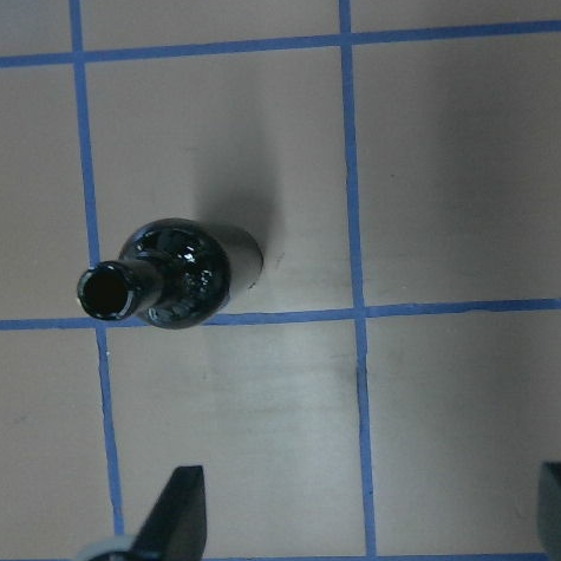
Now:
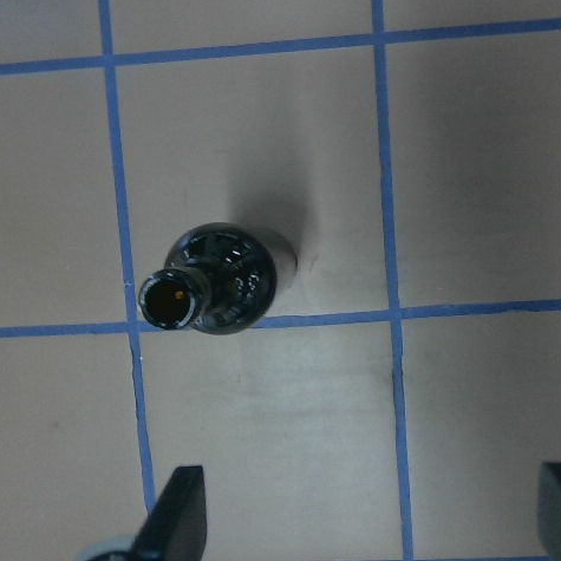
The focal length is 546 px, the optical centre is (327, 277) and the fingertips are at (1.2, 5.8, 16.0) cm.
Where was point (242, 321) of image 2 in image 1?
[196, 316]
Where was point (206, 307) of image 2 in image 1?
[156, 301]
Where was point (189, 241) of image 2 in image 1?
[143, 235]
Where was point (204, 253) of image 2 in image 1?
[157, 247]
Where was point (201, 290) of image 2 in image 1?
[139, 282]
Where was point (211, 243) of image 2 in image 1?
[165, 238]
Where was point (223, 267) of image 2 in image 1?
[174, 262]
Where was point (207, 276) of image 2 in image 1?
[158, 270]
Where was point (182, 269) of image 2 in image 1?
[124, 262]
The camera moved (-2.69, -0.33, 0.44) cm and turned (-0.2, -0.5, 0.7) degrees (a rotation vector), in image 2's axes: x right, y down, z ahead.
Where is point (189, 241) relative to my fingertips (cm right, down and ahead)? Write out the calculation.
Same point in image 1: (143, 235)
Lens distortion: small
Corrected for the turn = (143, 235) rotated by (0.2, 0.5, -0.7) degrees = (148, 235)
Parallax in x = 148 - 189 = -41 px
Pixels from centre = 148 - 327 = -179 px
Depth = (focal length × move right - pixels from centre × move ahead) / parallax = (546 × (-2.69) - (-179) × 0.44) / (-41) = (-1468.74 - (-78.76)) / (-41) = -1389.98 / (-41) = 33.9 cm
Right of the camera = (x - centre x) × depth / focal length = (189 - 327) × 33.9 / 546 = -8.6 cm
Down from the camera = (y - centre y) × depth / focal length = (241 - 277) × 33.9 / 546 = -2.2 cm
Offset = (right, down, depth) - fingertips = (-8.6, -2.2, 33.9) - (1.2, 5.8, 16.0) = (-9.8, -8.0, 17.9) cm
If I closed now, would that point be between the fingertips? no
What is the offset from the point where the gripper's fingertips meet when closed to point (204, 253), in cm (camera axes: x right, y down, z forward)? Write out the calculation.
Same point in image 1: (157, 247)
Lens distortion: small
Corrected for the turn = (157, 247) rotated by (0.2, 0.5, -0.7) degrees = (162, 247)
Parallax in x = 162 - 204 = -42 px
Pixels from centre = 162 - 327 = -165 px
Depth = (focal length × move right - pixels from centre × move ahead) / parallax = (546 × (-2.69) - (-165) × 0.44) / (-42) = (-1468.74 - (-72.6)) / (-42) = -1396.14 / (-42) = 33.2 cm
Right of the camera = (x - centre x) × depth / focal length = (204 - 327) × 33.2 / 546 = -7.5 cm
Down from the camera = (y - centre y) × depth / focal length = (253 - 277) × 33.2 / 546 = -1.5 cm
Offset = (right, down, depth) - fingertips = (-7.5, -1.5, 33.2) - (1.2, 5.8, 16.0) = (-8.7, -7.3, 17.2) cm
If I closed now, would that point be between the fingertips? no
